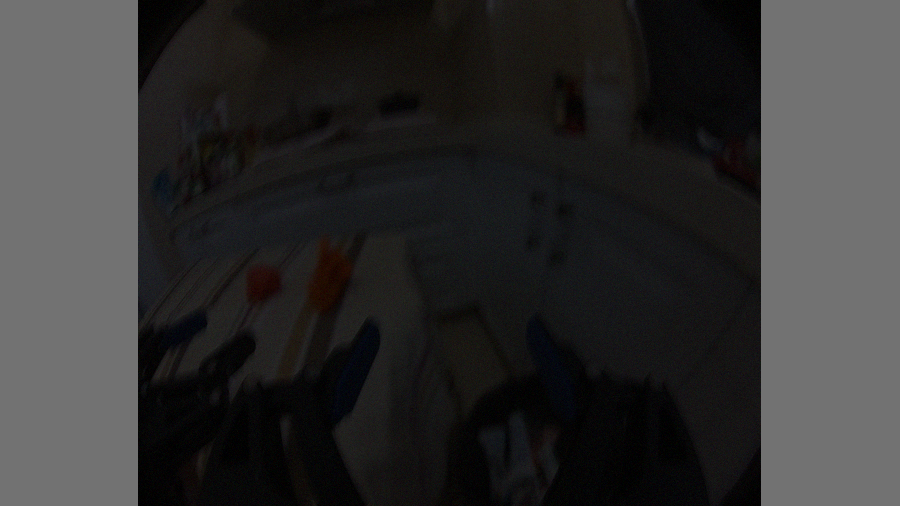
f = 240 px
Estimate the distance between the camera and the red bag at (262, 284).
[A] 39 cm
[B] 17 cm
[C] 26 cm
[C]
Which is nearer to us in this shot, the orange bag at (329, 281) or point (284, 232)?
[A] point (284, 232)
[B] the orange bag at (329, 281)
[B]
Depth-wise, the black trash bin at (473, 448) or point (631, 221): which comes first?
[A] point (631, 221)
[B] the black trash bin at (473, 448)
[A]
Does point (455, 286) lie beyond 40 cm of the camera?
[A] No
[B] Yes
[B]
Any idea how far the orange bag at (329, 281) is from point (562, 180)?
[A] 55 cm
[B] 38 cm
[B]
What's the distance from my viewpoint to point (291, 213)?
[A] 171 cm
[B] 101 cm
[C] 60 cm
[C]
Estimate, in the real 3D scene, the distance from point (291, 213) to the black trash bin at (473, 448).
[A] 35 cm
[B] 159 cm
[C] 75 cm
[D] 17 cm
[C]
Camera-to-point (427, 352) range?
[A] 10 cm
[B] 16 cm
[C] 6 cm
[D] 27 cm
[D]
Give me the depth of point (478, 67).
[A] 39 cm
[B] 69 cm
[B]
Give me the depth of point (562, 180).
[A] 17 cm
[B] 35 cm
[B]
